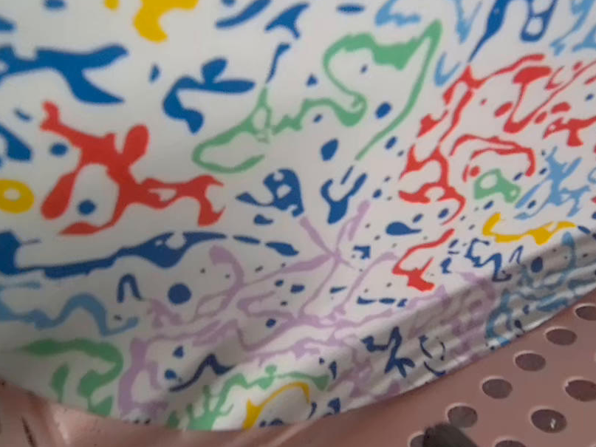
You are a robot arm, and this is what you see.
[INFO] pixel (337,83) observed depth: 9.3 centimetres.
[INFO] pixel (235,189) distance to camera: 9.4 centimetres.
[INFO] pixel (406,442) vs pixel (32,94) closest: Pixel (32,94).
[INFO] depth at pixel (556,104): 13.3 centimetres.
[INFO] sensor-to-pixel (220,421) distance: 13.0 centimetres.
[INFO] line length pixel (337,83) to pixel (529,359): 12.4 centimetres.
[INFO] estimated depth of pixel (529,359): 17.8 centimetres.
